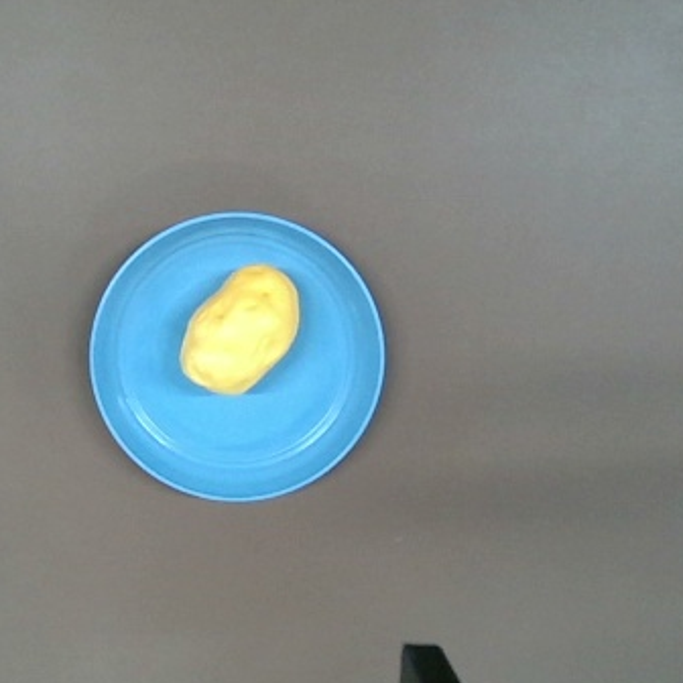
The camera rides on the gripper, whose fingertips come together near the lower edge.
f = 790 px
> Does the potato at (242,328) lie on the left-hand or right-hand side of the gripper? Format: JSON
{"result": "right"}
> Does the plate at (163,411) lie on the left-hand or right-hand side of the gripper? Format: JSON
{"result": "left"}
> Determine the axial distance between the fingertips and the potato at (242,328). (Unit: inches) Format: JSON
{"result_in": 13.7}
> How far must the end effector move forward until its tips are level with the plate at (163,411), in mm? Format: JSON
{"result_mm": 398}
